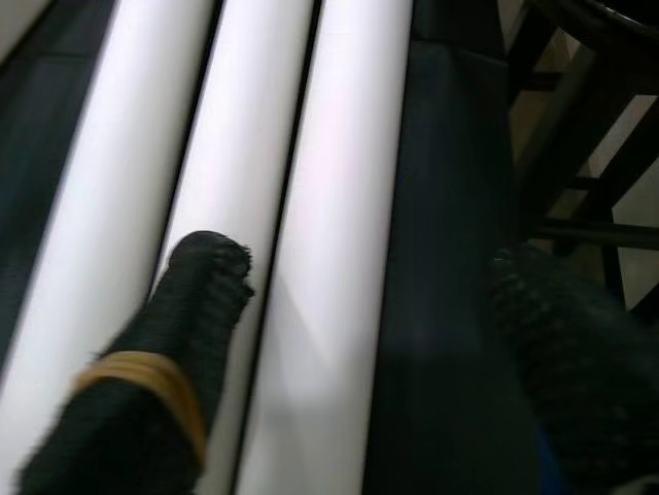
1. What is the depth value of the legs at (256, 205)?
11.9 centimeters
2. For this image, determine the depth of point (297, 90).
13.7 centimeters
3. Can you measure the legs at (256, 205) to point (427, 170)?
7.0 centimeters
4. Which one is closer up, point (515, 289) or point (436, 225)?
point (515, 289)
